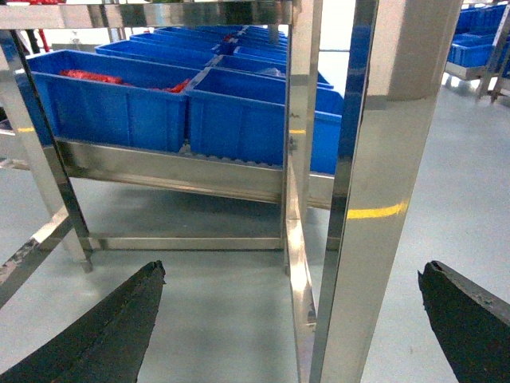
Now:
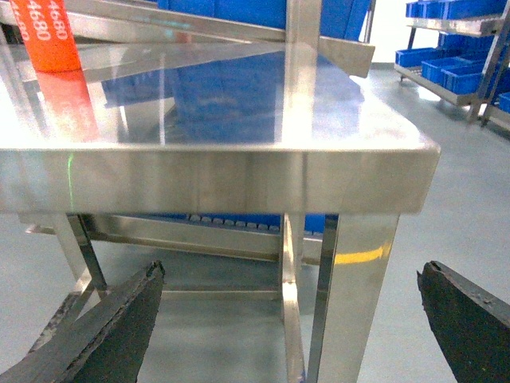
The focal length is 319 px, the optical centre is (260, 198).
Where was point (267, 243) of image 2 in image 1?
[268, 181]
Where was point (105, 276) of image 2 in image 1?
[89, 228]
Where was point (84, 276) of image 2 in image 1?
[59, 211]
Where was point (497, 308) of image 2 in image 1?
on the gripper
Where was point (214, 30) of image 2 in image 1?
out of view
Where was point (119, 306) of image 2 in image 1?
on the gripper
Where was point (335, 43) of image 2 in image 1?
out of view
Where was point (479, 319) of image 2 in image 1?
on the gripper
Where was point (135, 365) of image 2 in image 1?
on the gripper
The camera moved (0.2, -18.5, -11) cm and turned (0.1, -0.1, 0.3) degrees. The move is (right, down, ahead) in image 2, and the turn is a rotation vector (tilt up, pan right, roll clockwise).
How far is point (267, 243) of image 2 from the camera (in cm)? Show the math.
In image 1: (268, 181)
Lens distortion: small
Without the rotation = (268, 181) rotated by (-0.1, 0.1, -0.3) degrees = (268, 182)
Parallax in y = 182 - 243 = -61 px
Pixels from centre = 182 - 198 = -16 px
Depth = (focal length * move down - pixels from centre * move ahead) / parallax = (319 * (-18.5) - (-16) * (-11)) / (-61) = (-5901.5 - 176) / (-61) = -6077.5 / (-61) = 99.6 cm
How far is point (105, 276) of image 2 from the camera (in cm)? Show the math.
In image 1: (89, 228)
Lens distortion: small
Without the rotation = (89, 228) rotated by (-0.1, 0.1, -0.3) degrees = (90, 229)
Parallax in y = 229 - 276 = -47 px
Pixels from centre = 229 - 198 = 31 px
Depth = (focal length * move down - pixels from centre * move ahead) / parallax = (319 * (-18.5) - 31 * (-11)) / (-47) = (-5901.5 - (-341)) / (-47) = -5560.5 / (-47) = 118.3 cm
